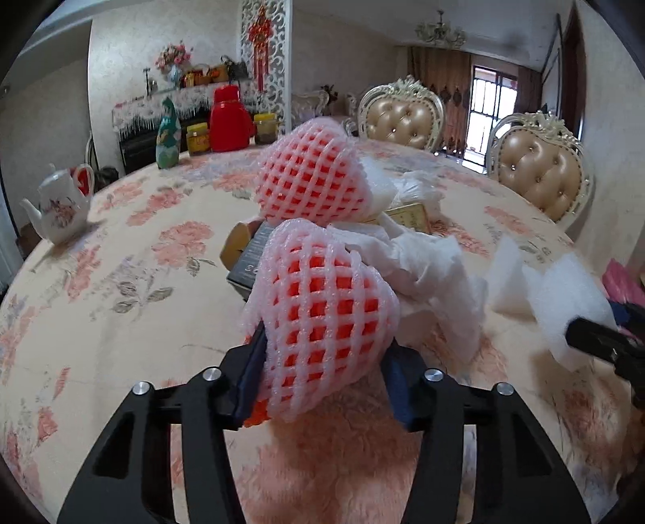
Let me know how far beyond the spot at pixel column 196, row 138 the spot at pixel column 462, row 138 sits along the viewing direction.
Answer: 352.8 centimeters
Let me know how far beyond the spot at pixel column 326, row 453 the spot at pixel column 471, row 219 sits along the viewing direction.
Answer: 24.6 centimeters
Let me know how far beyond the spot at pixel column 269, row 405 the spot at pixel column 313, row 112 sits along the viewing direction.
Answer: 292.5 centimeters
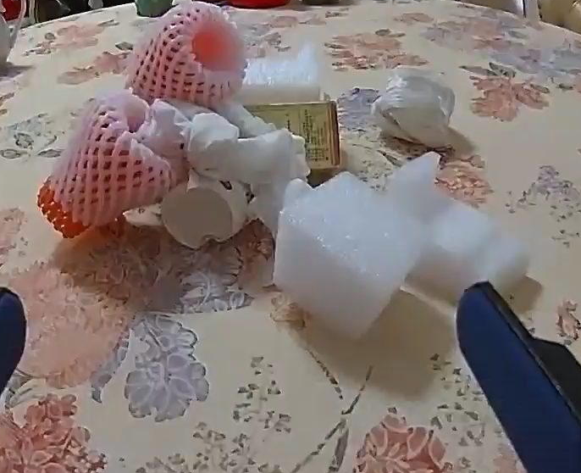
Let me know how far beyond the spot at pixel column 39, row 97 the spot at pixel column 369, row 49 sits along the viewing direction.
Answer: 12.6 centimeters
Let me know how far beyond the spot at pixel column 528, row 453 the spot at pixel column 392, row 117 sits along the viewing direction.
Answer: 36.4 centimeters
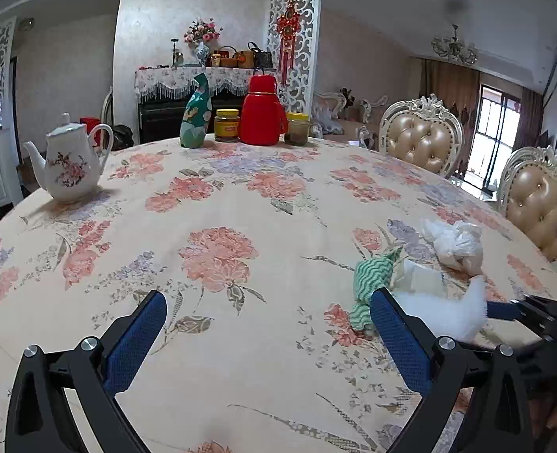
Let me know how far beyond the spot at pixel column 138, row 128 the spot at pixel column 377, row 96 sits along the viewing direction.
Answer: 192.3 centimeters
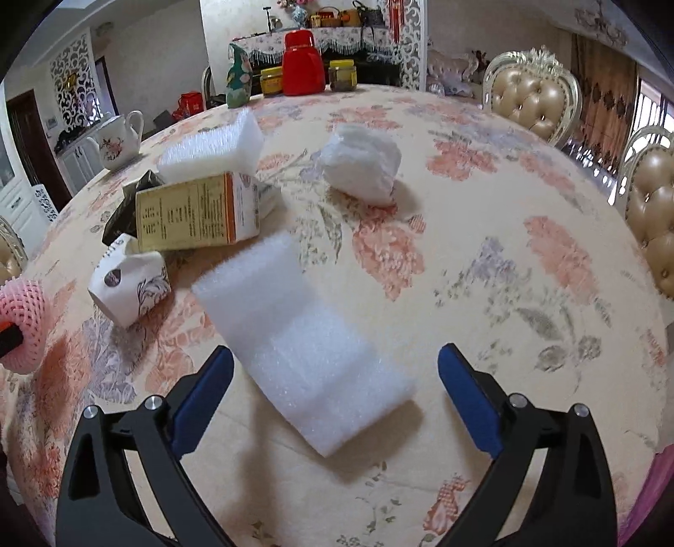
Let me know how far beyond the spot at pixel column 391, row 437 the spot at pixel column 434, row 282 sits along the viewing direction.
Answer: 6.1 centimeters
